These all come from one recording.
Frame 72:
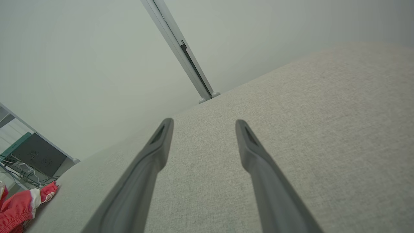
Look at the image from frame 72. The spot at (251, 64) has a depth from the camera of 0.65 m.
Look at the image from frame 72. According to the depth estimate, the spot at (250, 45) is 0.61 m from the camera.
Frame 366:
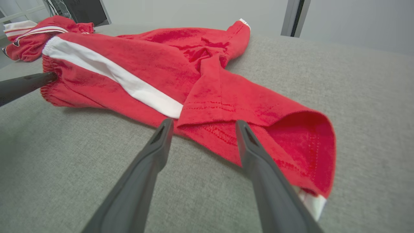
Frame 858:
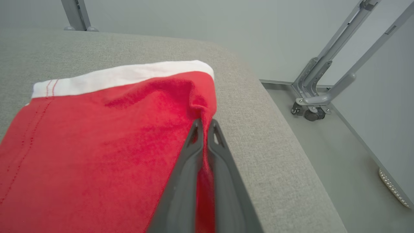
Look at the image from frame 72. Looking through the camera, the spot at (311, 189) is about 0.16 m away.
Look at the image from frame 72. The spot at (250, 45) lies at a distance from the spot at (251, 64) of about 0.08 m.
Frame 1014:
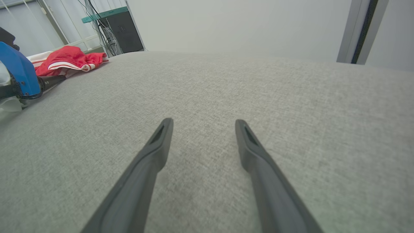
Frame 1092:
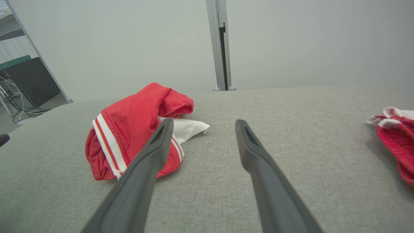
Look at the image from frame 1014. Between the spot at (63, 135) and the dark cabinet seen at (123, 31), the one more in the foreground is the spot at (63, 135).
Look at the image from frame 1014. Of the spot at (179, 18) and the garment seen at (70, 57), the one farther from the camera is the spot at (179, 18).
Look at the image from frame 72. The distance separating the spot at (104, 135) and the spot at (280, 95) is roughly 0.94 m.
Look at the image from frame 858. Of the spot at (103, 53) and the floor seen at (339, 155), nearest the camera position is the spot at (103, 53).
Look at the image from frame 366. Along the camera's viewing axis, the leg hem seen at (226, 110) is 0.13 m out.
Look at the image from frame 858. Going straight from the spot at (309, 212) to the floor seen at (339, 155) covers 0.75 m.
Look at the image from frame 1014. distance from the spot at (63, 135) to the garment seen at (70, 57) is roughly 0.26 m
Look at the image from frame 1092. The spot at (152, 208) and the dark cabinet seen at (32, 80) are 2.13 m apart.
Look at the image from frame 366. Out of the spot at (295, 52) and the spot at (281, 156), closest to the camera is the spot at (281, 156).
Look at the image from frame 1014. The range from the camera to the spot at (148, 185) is 0.07 m.
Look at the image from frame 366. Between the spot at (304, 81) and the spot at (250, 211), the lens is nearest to the spot at (250, 211).
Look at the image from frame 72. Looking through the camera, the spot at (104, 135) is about 0.88 m away.
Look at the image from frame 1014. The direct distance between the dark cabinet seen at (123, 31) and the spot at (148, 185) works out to 2.05 m.
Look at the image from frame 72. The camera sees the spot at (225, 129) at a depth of 0.29 m.
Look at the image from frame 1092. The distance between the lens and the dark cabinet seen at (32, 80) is 1.47 m.
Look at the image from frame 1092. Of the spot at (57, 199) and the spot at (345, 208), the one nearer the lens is the spot at (345, 208).
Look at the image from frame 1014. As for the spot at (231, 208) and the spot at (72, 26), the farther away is the spot at (72, 26).
